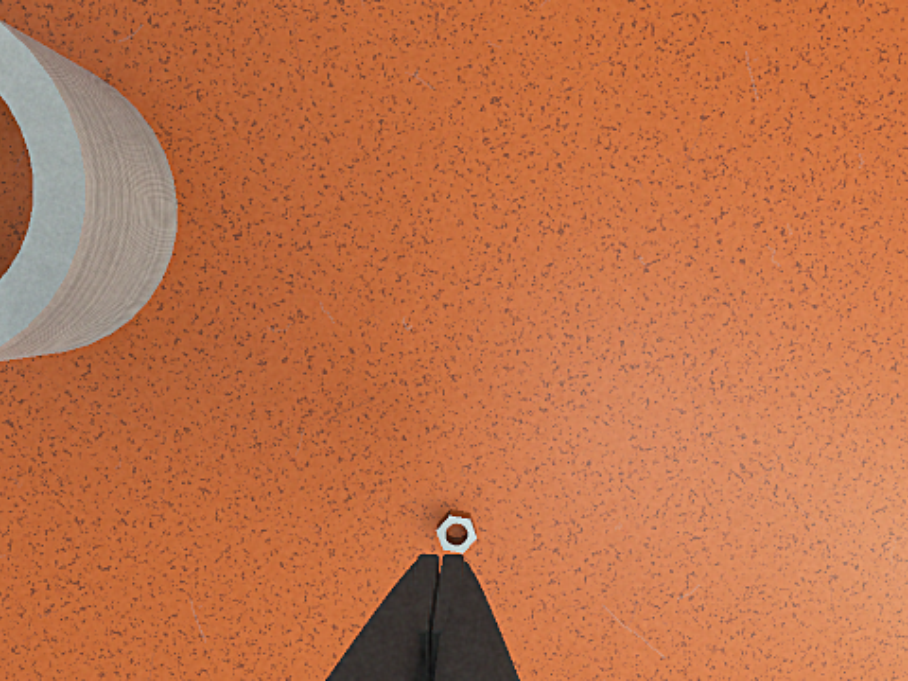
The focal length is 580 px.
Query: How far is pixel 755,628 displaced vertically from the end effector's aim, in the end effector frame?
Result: 5 centimetres down
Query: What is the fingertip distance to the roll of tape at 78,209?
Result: approximately 14 centimetres
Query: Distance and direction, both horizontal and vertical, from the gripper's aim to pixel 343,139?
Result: 4 centimetres left; 13 centimetres up
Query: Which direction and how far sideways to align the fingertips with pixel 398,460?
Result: 2 centimetres left
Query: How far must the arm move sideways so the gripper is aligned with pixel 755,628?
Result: 12 centimetres right
